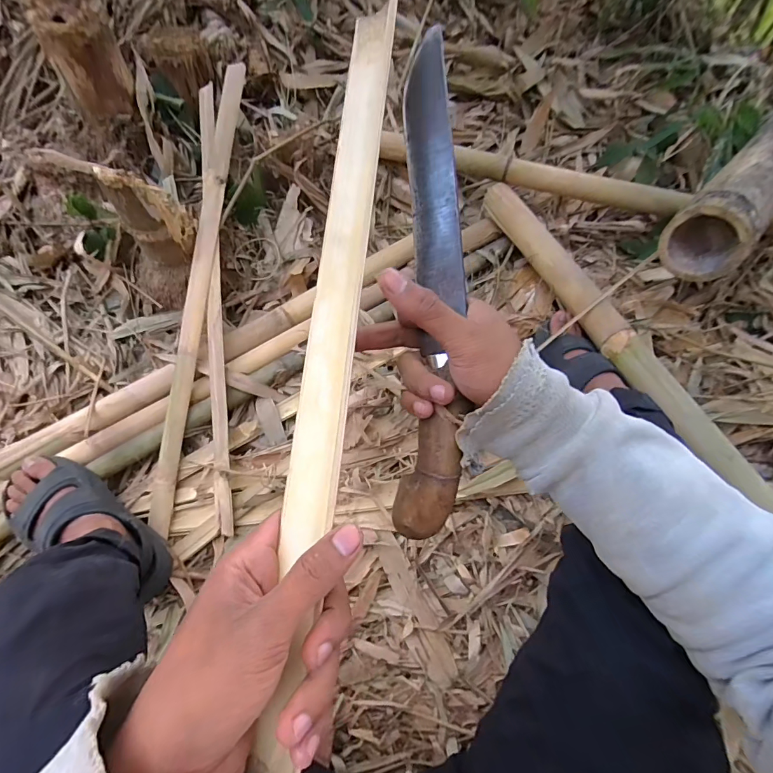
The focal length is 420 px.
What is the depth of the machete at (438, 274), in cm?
29.3
